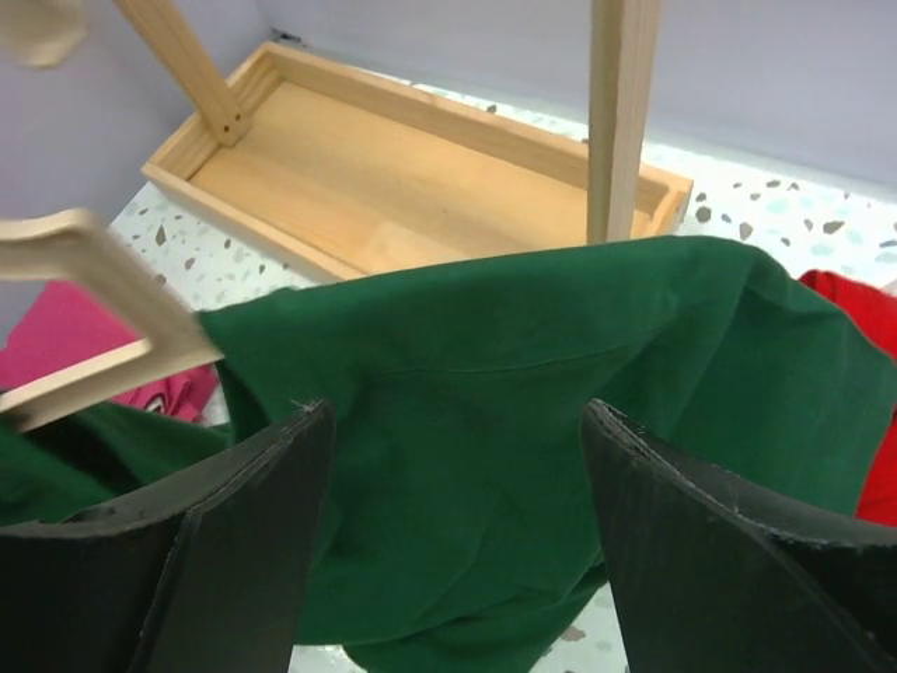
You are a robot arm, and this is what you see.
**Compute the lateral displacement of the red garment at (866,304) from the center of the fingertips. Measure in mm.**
That's 235 millimeters to the right.

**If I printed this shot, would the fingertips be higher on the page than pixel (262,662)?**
Yes.

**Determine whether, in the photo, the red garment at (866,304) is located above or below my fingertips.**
The red garment at (866,304) appears above the fingertips in the photo.

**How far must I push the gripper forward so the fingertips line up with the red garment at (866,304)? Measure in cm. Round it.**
14 centimeters from the fingertips.

